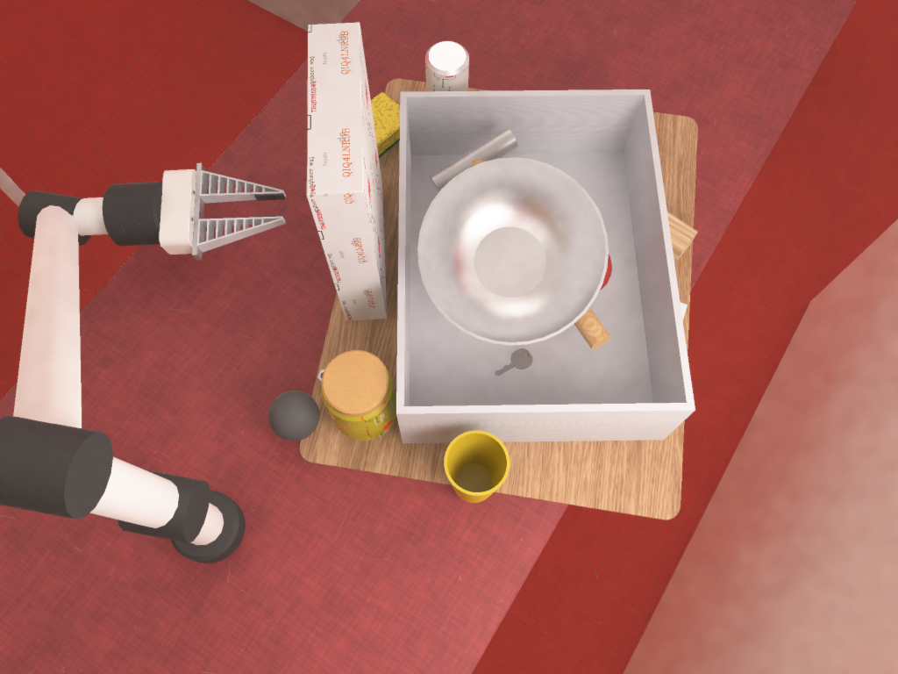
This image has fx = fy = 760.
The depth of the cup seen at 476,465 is 85.7 centimetres.
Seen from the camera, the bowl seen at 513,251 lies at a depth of 84.9 centimetres.
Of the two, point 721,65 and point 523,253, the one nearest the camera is point 523,253.
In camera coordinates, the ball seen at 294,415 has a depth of 82.5 centimetres.
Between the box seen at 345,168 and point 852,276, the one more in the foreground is the box seen at 345,168.
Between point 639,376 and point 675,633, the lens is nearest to point 639,376.
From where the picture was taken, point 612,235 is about 97.0 centimetres away.
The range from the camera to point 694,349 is 172.6 centimetres.
